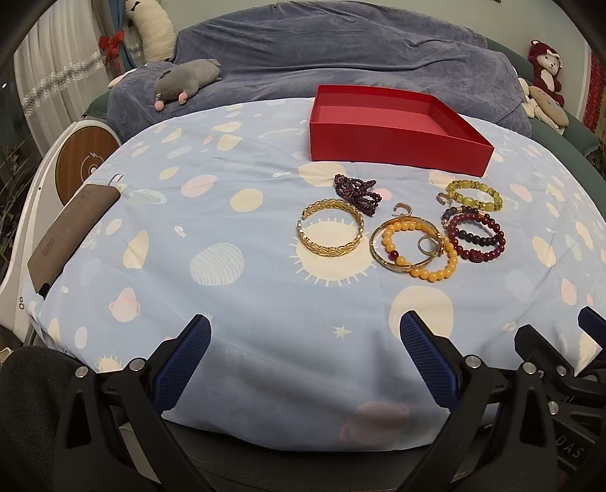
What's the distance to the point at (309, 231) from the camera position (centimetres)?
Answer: The depth is 20 centimetres.
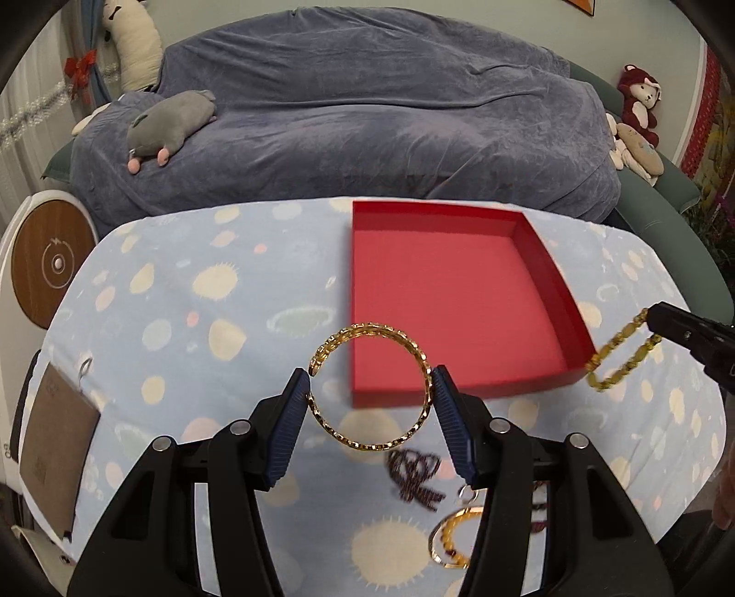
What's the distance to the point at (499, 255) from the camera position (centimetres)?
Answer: The depth is 36 centimetres.
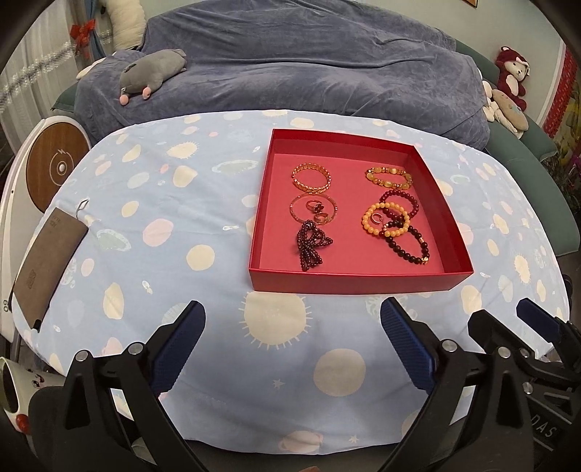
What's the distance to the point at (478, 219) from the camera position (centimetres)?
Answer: The depth is 30 centimetres.
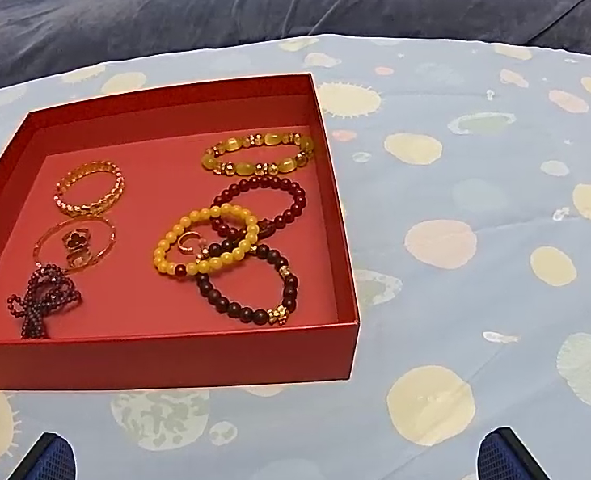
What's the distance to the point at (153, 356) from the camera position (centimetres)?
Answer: The depth is 23 centimetres.
